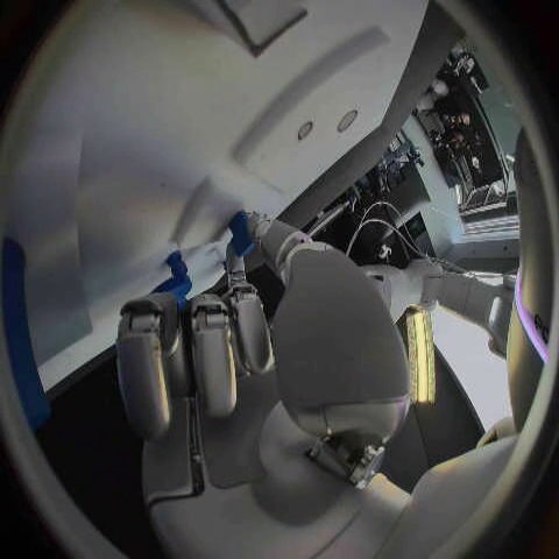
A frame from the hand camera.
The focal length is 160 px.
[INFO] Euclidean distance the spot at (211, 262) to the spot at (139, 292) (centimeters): 10.2
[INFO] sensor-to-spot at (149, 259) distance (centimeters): 9.4
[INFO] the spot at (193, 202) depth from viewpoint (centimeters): 8.5
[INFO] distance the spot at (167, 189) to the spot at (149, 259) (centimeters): 5.4
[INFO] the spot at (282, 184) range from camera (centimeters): 14.0
